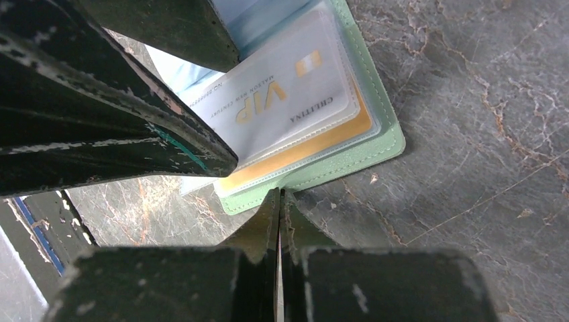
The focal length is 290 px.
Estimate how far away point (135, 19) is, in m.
0.12
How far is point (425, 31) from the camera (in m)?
0.11
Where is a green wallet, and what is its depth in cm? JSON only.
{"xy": [382, 147], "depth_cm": 12.4}
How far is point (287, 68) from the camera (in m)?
0.13
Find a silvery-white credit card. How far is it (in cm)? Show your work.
Pixel: (285, 90)
Opposite edges: (253, 53), (309, 133)
Apparent size = sqrt((309 - 253)^2 + (133 - 53)^2) = 98 px
Actual size: about 4.6 cm
Distance = focal length * actual size / apparent size = 290 * 4.6 / 98 = 13.6 cm
